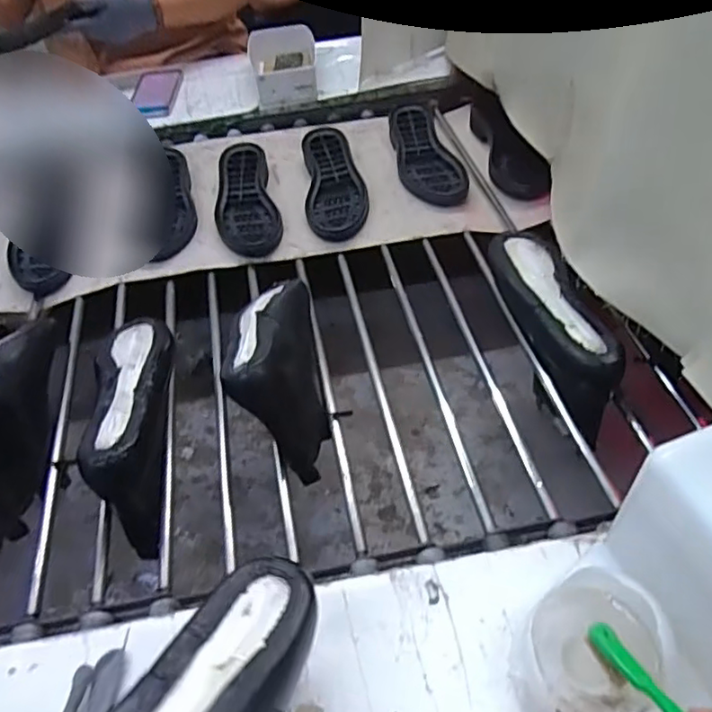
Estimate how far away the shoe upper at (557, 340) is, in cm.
65.7
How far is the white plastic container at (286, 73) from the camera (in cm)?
109.3
